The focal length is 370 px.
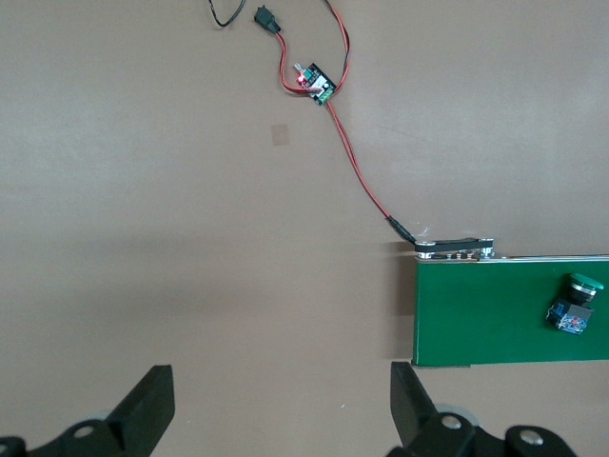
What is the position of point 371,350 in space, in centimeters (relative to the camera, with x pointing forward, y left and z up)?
(58.5, -10.2, -18.8)

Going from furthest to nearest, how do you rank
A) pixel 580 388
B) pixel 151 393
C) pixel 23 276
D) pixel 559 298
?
pixel 580 388 → pixel 23 276 → pixel 559 298 → pixel 151 393

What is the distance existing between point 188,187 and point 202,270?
126mm

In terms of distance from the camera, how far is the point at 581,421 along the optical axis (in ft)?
2.043

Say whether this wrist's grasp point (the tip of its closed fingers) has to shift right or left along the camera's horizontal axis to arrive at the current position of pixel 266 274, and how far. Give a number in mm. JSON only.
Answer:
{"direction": "left", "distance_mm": 51}

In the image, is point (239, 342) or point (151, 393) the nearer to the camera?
point (151, 393)

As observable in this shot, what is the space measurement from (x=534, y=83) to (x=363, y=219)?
1.044 feet

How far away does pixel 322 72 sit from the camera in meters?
0.516

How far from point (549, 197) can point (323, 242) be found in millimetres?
355

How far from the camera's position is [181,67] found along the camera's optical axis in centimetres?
51.4

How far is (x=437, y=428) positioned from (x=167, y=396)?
0.101 meters

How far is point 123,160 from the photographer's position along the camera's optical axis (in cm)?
52.9

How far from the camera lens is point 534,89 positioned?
53.7 cm

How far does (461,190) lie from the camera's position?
55.4cm

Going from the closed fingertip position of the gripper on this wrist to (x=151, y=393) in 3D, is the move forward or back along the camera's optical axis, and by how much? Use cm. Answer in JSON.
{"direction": "back", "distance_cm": 3.5}

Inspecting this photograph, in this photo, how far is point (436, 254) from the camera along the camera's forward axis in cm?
50.7

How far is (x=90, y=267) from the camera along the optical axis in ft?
1.798

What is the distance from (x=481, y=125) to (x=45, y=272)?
0.684 meters

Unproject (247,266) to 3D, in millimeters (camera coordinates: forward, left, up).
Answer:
(558, 90, -51)

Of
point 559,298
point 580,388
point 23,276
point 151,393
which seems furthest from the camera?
point 580,388

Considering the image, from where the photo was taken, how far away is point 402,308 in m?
0.577

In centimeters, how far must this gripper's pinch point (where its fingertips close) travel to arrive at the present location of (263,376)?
45.5

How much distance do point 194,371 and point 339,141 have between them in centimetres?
41.9

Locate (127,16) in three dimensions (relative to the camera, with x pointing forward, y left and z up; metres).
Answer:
(0.502, 0.247, 0.297)

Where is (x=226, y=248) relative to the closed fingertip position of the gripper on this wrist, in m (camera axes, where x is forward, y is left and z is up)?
(0.388, 0.110, 0.039)

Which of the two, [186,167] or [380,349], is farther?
[380,349]
